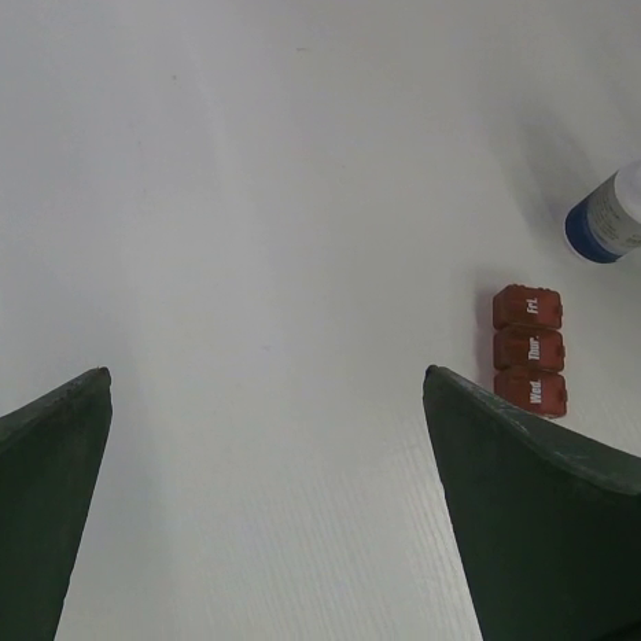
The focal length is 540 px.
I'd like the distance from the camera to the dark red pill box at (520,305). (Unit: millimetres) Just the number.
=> 352
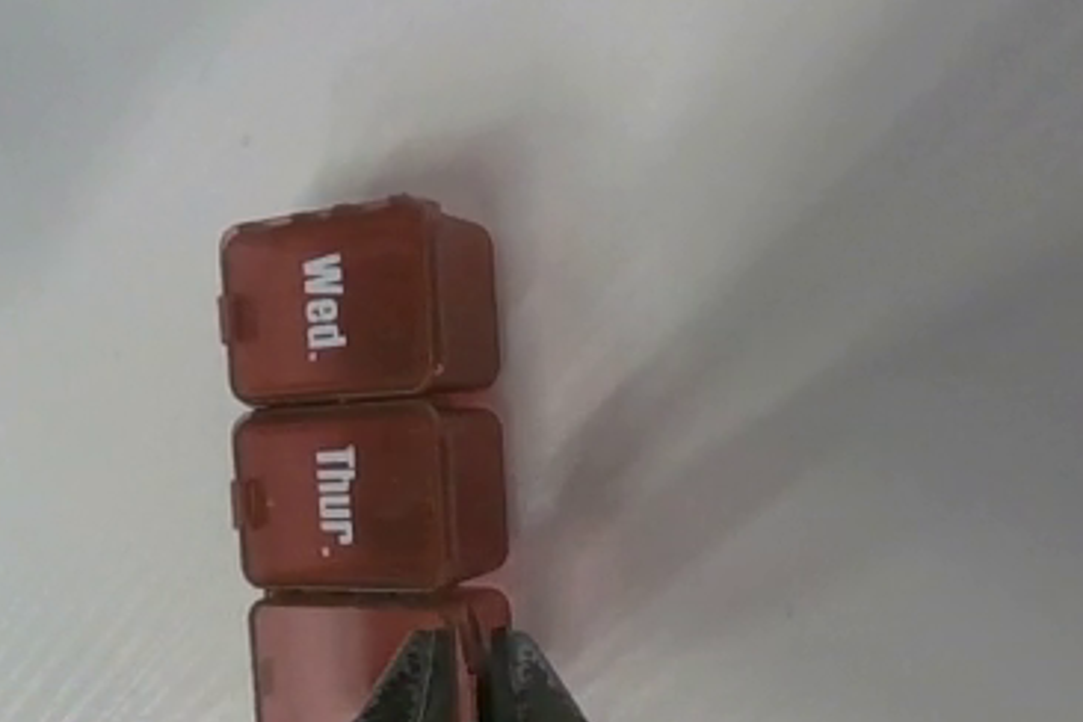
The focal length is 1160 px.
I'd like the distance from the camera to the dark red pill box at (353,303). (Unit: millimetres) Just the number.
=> 165
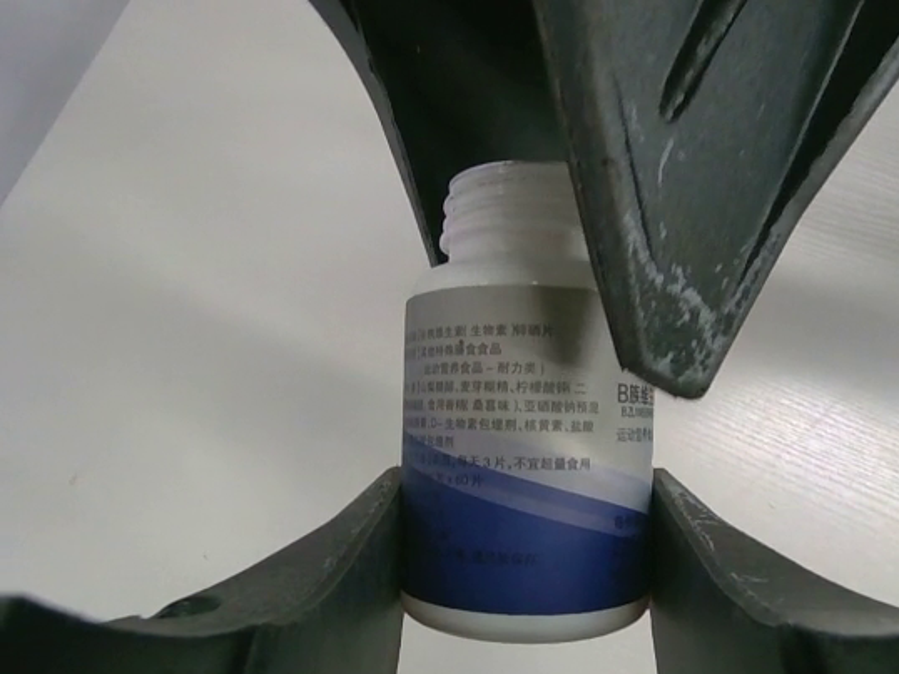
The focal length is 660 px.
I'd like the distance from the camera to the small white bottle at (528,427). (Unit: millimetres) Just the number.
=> 111
